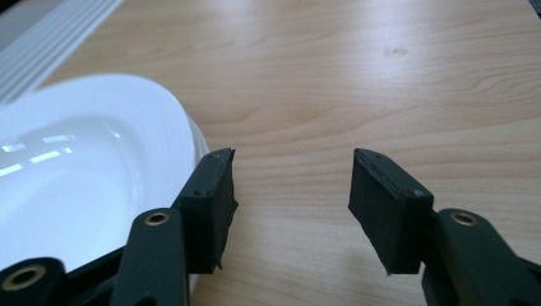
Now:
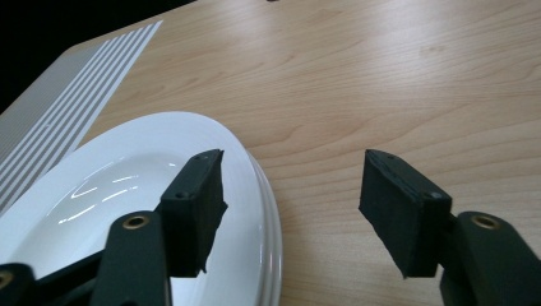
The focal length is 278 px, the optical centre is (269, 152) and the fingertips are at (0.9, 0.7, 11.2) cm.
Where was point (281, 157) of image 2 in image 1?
[234, 137]
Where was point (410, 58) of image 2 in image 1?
[374, 56]
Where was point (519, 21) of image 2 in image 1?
[475, 36]
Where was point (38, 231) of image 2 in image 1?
out of view
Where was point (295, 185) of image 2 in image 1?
[242, 166]
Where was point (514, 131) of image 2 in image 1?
[452, 137]
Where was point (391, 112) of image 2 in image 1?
[347, 106]
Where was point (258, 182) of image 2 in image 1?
[195, 158]
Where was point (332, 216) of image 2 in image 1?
[274, 199]
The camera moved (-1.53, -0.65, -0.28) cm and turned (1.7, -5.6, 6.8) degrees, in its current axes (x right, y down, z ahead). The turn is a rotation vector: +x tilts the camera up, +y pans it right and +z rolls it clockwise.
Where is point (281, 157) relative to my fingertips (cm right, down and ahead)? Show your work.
Same point in image 1: (234, 137)
Lens distortion: small
With the camera's turn undone = (234, 137) rotated by (-1.7, 5.6, -6.8) degrees = (260, 148)
Disparity in x = 260 - 281 = -21 px
Pixels from centre = 260 - 269 = -9 px
Depth = (focal length × move right - pixels from centre × move ahead) / disparity = (278 × (-1.53) - (-9) × (-0.28)) / (-21) = (-425.34 - 2.52) / (-21) = -427.86 / (-21) = 20.4 cm
Right of the camera = (x - centre x) × depth / focal length = (281 - 269) × 20.4 / 278 = 0.9 cm
Down from the camera = (y - centre y) × depth / focal length = (157 - 152) × 20.4 / 278 = 0.4 cm
From the fingertips = (right, down, depth) - fingertips = (0.9, 0.4, 20.4) - (0.9, 0.7, 11.2) = (0.0, -0.3, 9.2) cm
Between the fingers? no
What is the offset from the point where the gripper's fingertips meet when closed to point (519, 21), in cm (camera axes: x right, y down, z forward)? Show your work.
Same point in image 1: (475, 36)
Lens distortion: small
With the camera's turn undone = (475, 36) rotated by (-1.7, 5.6, -6.8) degrees = (501, 10)
Disparity in x = 501 - 519 = -18 px
Pixels from centre = 501 - 269 = 232 px
Depth = (focal length × move right - pixels from centre × move ahead) / disparity = (278 × (-1.53) - 232 × (-0.28)) / (-18) = (-425.34 - (-64.96)) / (-18) = -360.38 / (-18) = 20.0 cm
Right of the camera = (x - centre x) × depth / focal length = (519 - 269) × 20.0 / 278 = 18.0 cm
Down from the camera = (y - centre y) × depth / focal length = (21 - 152) × 20.0 / 278 = -9.4 cm
From the fingertips = (right, down, depth) - fingertips = (18.0, -9.4, 20.0) - (0.9, 0.7, 11.2) = (17.1, -10.1, 8.8) cm
Between the fingers? no
